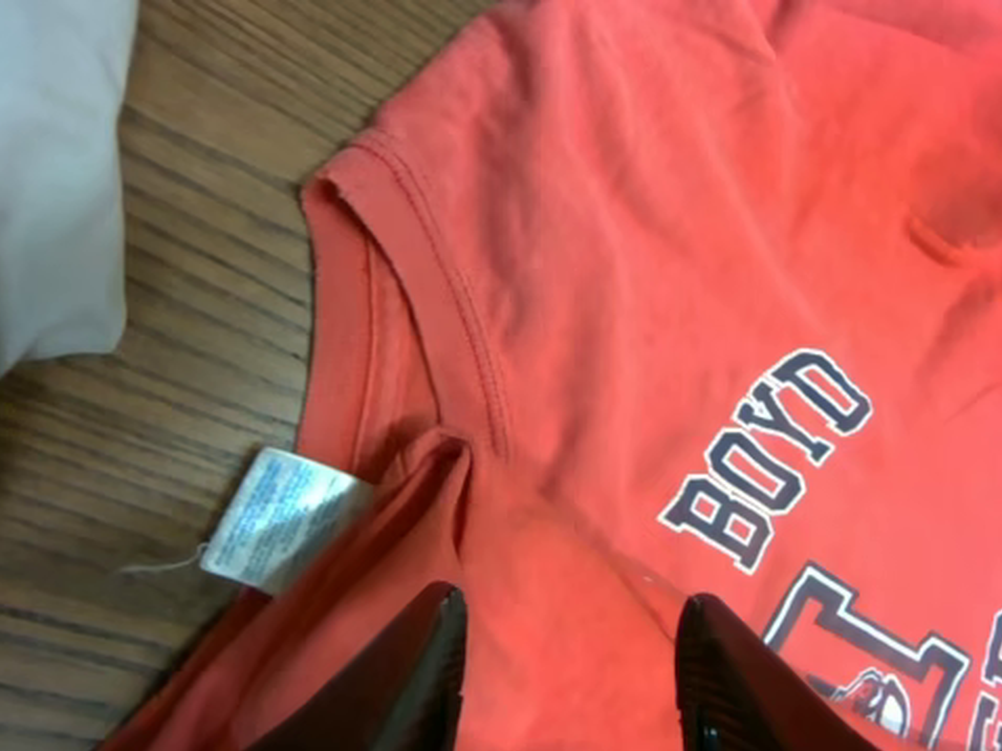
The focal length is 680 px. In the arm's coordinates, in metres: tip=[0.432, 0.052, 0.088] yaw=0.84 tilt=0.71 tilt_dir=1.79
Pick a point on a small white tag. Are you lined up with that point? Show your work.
Small white tag: pixel (302, 500)
Spot straight below the gripper: (415, 541)
Error right in the picture ≈ -0.027 m
Error up in the picture ≈ 0.011 m
Picture right, in the arm's axes = (cos(yaw), sin(yaw)) = (cos(0.84), sin(0.84)) = (0.667, 0.745)
Picture up, in the arm's axes = (-sin(yaw), cos(yaw)) = (-0.745, 0.667)
Move = error right × picture right + error up × picture up = -0.027 × (0.667, 0.745) + 0.011 × (-0.745, 0.667) = (-0.026, -0.013) m
Target = tip + move = (0.432, 0.052) + (-0.026, -0.013) = (0.406, 0.039) m
Length of the move = √((-0.026)² + (-0.013)²) = 0.029 m
Lined up (within 0.02 m)? 0.029 ≥ 0.02, so no
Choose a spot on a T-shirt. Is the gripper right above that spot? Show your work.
T-shirt: pixel (696, 275)
Spot straight below the gripper: (415, 541)
Error right in the picture ≈ 0.094 m
Error up in the picture ≈ 0.083 m
Picture right, in the arm's axes = (cos(yaw), sin(yaw)) = (cos(0.84), sin(0.84)) = (0.667, 0.745)
Picture up, in the arm's axes = (-sin(yaw), cos(yaw)) = (-0.745, 0.667)
Move = error right × picture right + error up × picture up = 0.094 × (0.667, 0.745) + 0.083 × (-0.745, 0.667) = (0.001, 0.125) m
Target = tip + move = (0.432, 0.052) + (0.001, 0.125) = (0.433, 0.177) m
Length of the move = √(0.001² + 0.125²) = 0.125 m
Lined up (within 0.02 m)? 0.125 ≥ 0.02, so no
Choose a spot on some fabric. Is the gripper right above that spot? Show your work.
Fabric: pixel (13, 63)
Spot straight below the gripper: (415, 541)
Error right in the picture ≈ -0.082 m
Error up in the picture ≈ 0.088 m
Picture right, in the arm's axes = (cos(yaw), sin(yaw)) = (cos(0.84), sin(0.84)) = (0.667, 0.745)
Picture up, in the arm's axes = (-sin(yaw), cos(yaw)) = (-0.745, 0.667)
Move = error right × picture right + error up × picture up = -0.082 × (0.667, 0.745) + 0.088 × (-0.745, 0.667) = (-0.120, -0.002) m
Target = tip + move = (0.432, 0.052) + (-0.120, -0.002) = (0.312, 0.050) m
Length of the move = √((-0.120)² + (-0.002)²) = 0.120 m
Lined up (within 0.02 m)? 0.120 ≥ 0.02, so no
